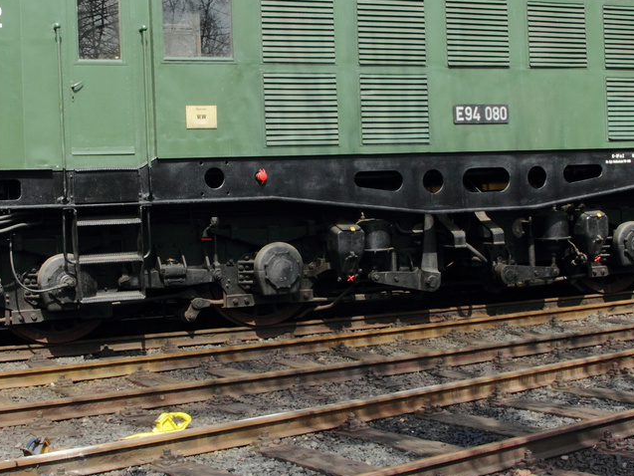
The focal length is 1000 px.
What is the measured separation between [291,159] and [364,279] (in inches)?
72.6

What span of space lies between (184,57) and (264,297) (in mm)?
2607

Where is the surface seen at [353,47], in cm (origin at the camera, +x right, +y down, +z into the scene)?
(39, -201, 1054)

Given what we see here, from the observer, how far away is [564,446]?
6727 millimetres

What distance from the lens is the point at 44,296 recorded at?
9.43 m

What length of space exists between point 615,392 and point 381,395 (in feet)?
6.39

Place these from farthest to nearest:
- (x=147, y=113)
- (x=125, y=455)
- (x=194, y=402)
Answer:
(x=147, y=113) > (x=194, y=402) > (x=125, y=455)

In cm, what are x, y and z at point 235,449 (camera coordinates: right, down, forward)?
(-55, 143, 682)

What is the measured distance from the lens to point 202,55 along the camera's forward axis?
9902mm

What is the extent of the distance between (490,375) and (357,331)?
2.49 meters

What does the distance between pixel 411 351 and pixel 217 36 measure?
12.2 ft

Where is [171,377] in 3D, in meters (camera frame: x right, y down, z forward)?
(-1.30, 1.25, 8.99)

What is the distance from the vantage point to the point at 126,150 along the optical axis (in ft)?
31.5

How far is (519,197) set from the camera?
11.5m

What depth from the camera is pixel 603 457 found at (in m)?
6.69

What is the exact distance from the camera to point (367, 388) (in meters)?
8.58

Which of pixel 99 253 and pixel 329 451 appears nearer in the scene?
pixel 329 451

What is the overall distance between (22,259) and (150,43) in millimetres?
2446

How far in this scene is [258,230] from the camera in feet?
34.4

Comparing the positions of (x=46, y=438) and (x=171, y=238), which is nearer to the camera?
(x=46, y=438)

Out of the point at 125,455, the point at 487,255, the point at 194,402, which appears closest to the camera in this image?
the point at 125,455

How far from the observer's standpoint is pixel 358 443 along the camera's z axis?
6956 mm

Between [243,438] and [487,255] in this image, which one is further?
[487,255]
